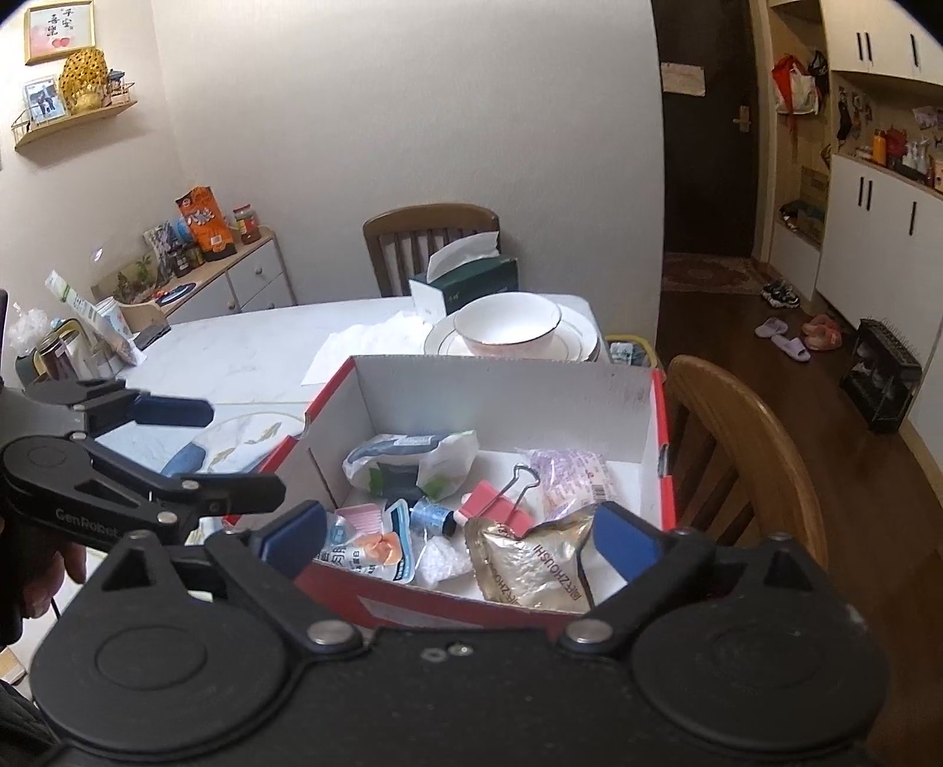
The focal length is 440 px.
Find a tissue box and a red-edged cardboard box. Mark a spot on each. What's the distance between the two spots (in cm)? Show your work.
Tissue box: at (479, 278), depth ≈ 61.8 cm
Red-edged cardboard box: at (607, 411), depth ≈ 36.4 cm
Difference in the image plane ≈ 21.2 cm
Depth difference = 61.8 − 36.4 = 25.4 cm
Distance = √(difference in the image plane² + depth difference²) = √(21.2² + 25.4²) = 33.1 cm
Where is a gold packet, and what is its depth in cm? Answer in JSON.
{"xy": [535, 571], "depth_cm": 26.9}
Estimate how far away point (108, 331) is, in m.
0.715
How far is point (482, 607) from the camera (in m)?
0.199
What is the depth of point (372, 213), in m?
1.305
